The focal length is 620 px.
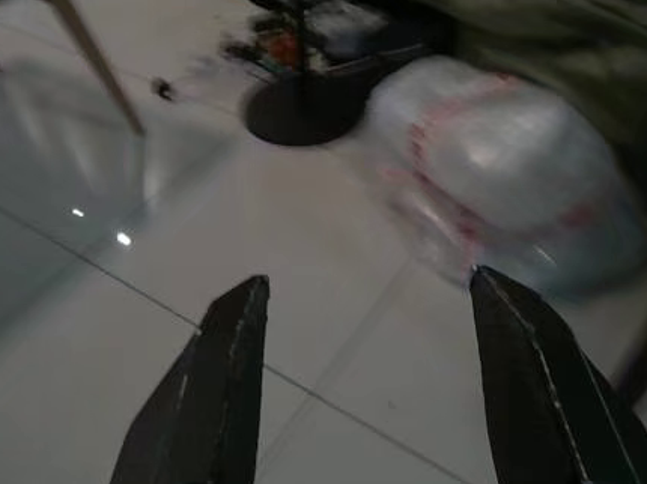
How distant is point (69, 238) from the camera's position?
1.20 m

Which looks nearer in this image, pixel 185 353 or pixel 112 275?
pixel 185 353

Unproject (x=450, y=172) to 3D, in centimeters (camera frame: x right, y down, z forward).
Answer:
(21.2, -11.7, 102.3)

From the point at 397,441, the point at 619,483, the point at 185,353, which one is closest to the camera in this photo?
the point at 619,483

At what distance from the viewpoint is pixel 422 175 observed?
111.1 cm

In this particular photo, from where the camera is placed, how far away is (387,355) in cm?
101.7

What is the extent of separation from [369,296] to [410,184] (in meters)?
0.23

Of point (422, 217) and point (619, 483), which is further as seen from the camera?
point (422, 217)

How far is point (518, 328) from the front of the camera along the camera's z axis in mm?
90

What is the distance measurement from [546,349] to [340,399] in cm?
91.5

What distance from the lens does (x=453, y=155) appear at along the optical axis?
1.02m

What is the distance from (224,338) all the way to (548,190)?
1006mm

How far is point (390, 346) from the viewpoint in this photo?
1.03 metres

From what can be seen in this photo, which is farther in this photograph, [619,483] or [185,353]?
[185,353]

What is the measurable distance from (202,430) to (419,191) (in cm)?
109.4

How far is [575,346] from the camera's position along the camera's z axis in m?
0.09

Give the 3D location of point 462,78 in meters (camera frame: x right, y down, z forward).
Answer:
(0.263, -0.309, 1.151)

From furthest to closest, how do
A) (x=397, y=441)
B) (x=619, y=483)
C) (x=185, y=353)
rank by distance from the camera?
(x=397, y=441), (x=185, y=353), (x=619, y=483)

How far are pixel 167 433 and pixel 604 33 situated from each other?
3.894 ft

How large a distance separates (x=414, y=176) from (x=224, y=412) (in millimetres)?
1091

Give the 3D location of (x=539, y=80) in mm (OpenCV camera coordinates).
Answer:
(395, -296, 1114)

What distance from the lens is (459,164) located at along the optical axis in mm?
1006

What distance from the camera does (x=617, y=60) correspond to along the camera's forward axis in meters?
1.08
